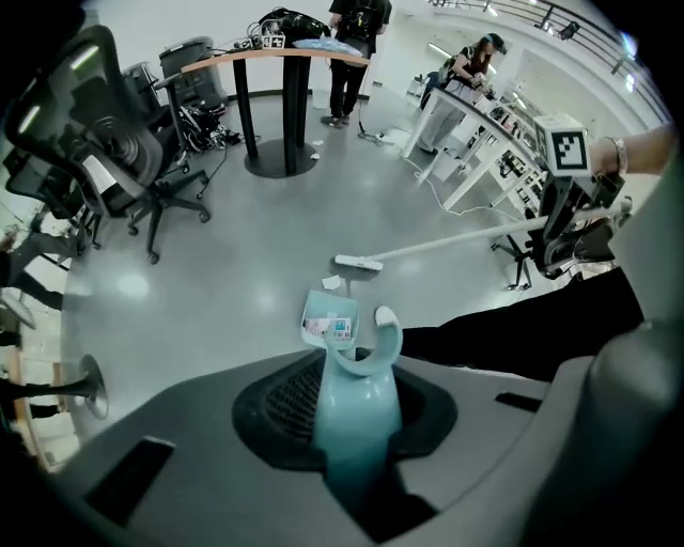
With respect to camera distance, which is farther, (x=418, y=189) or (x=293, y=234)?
(x=418, y=189)

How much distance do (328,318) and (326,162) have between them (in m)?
1.168

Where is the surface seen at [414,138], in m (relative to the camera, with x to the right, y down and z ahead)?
(0.695, -1.310, 1.222)

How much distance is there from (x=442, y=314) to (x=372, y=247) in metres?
0.586

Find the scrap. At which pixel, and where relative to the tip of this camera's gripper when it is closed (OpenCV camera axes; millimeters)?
[332,283], offset (-55, -1, 683)

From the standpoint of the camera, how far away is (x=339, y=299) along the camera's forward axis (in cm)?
76.2

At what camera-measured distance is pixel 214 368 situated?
54.2cm

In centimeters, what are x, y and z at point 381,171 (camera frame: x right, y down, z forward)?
(33.1, -87.3, 123.3)

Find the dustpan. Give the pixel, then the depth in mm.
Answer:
(328, 319), 714 mm

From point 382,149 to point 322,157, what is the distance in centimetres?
71.6

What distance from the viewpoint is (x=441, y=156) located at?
4.174 ft

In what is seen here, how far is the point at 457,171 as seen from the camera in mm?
1684

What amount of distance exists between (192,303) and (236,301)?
0.241 m

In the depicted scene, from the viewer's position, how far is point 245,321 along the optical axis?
2.123 feet

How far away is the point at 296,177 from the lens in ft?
3.328

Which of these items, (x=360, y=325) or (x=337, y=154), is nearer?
(x=360, y=325)

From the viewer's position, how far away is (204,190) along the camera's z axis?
84.6 centimetres

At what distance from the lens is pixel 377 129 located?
5.285 feet

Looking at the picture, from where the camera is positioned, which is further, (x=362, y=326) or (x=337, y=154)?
(x=337, y=154)
